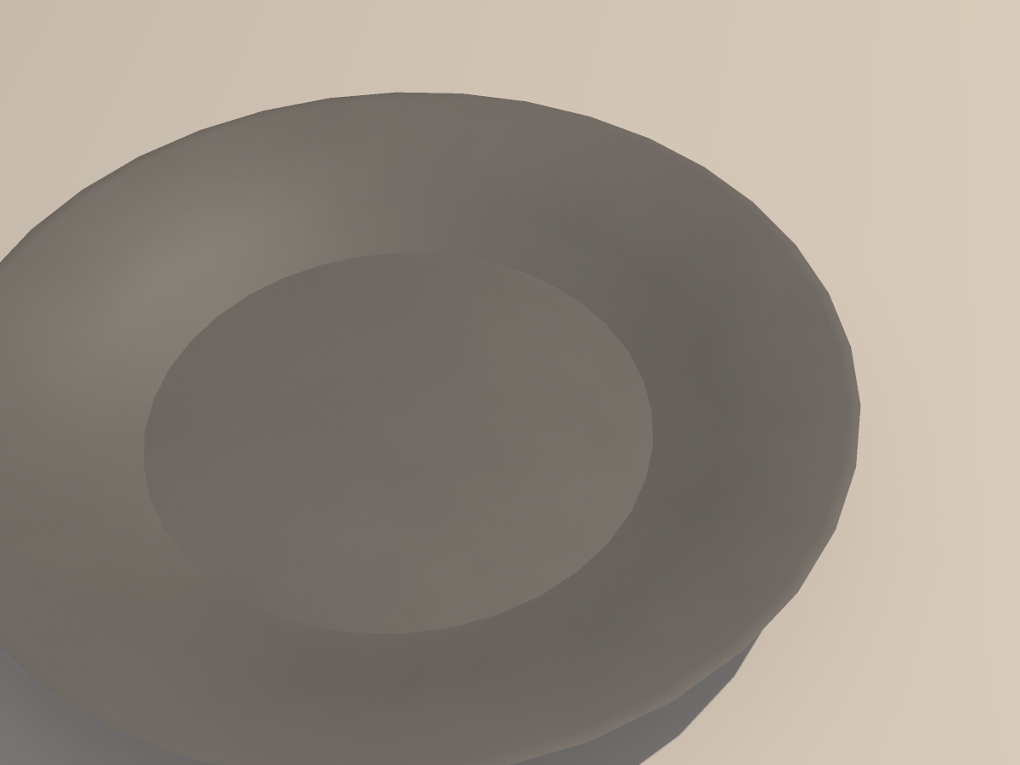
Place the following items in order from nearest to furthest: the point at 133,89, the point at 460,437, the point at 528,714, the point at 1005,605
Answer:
1. the point at 528,714
2. the point at 1005,605
3. the point at 460,437
4. the point at 133,89

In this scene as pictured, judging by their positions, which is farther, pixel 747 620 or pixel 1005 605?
pixel 1005 605

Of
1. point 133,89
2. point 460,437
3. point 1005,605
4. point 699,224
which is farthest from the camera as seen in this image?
point 133,89

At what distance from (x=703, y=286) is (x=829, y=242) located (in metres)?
0.053

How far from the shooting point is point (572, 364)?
1.272ft

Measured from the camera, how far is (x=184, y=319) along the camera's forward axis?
39.7 cm

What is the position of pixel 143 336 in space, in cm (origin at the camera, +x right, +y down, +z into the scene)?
(-9.5, -1.2, 39.1)

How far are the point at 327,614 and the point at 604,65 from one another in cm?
22.6

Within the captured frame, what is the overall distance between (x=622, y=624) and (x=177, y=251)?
0.166 metres

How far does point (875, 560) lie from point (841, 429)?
3.2 centimetres

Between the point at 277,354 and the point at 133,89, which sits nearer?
the point at 277,354

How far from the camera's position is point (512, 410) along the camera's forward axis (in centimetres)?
37.7

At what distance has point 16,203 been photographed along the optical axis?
0.440 meters

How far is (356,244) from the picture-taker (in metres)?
0.418

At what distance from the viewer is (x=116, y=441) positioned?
0.368 metres

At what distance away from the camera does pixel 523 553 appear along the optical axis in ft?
1.136

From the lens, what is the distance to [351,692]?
31.2 centimetres

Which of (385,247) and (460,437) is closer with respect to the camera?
(460,437)

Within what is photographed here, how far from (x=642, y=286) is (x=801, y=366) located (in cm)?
5.5

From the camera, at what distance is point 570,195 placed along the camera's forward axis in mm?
418

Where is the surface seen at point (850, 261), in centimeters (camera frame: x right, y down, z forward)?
(9.5, -3.4, 42.0)

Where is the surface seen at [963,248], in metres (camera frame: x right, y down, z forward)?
(0.127, -0.037, 0.423)

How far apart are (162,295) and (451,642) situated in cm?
13.3
